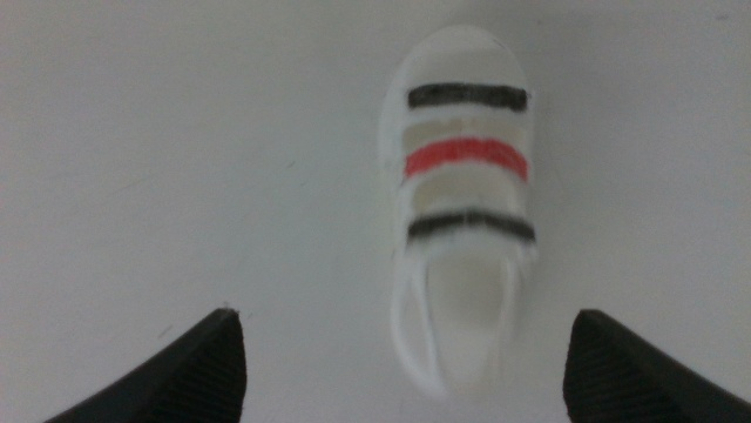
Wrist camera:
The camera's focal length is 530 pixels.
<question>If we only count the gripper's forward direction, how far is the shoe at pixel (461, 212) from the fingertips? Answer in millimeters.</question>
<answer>55mm along the approach axis.</answer>
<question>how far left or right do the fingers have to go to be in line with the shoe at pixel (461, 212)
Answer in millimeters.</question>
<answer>That's 21mm to the right.</answer>
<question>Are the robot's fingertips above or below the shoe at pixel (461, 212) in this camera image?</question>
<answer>The robot's fingertips appear below the shoe at pixel (461, 212) in the camera image.</answer>
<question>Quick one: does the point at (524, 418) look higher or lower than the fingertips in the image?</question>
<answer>The point at (524, 418) is lower in the image.</answer>
